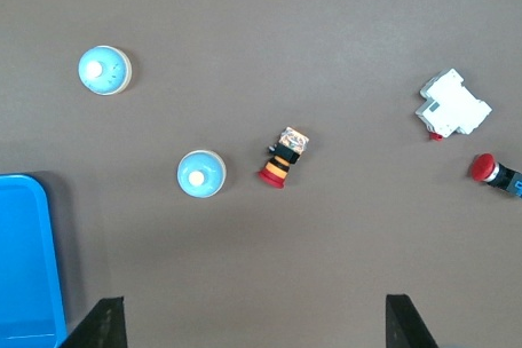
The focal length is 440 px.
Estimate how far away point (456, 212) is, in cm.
59.5
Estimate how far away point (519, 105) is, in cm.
57.7
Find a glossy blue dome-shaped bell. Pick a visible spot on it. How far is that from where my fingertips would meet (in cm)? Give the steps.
Where the fingertips would meet: at (255, 303), depth ≈ 16.4 cm
Glossy blue dome-shaped bell: at (104, 65), depth ≈ 54.9 cm
Ahead = object depth - fingertip depth = 54.9 - 16.4 = 38.5 cm
Right of the fingertips ≈ -21.2 cm
Down from the fingertips ≈ -15.5 cm
Straight-line distance = √(ahead² + right² + down²) = √(38.5² + (-21.2)² + (-15.5)²) = 46.6 cm
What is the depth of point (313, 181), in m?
0.60
